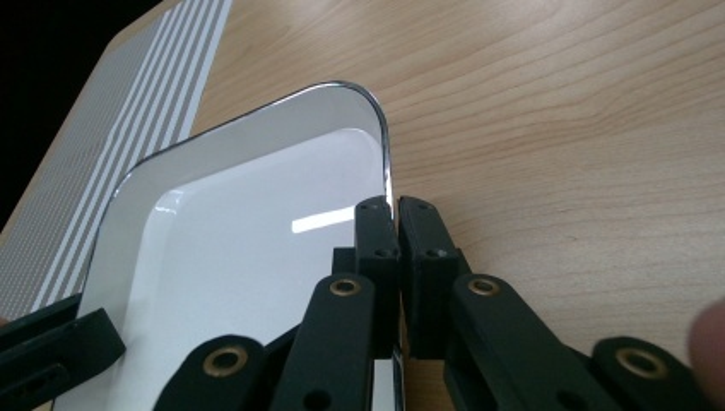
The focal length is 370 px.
Checking pixel (45, 257) against pixel (486, 314), the farther from the camera turns out to be pixel (45, 257).
From the lens, pixel (282, 35) is about 11.7 inches away.
Compared with pixel (621, 38), pixel (221, 187) is farther from the lens by 1.9 inches.
The range from the camera to pixel (200, 254) is 7.2 inches.
In this image, the depth of pixel (435, 254) is roughly 3.0 inches.
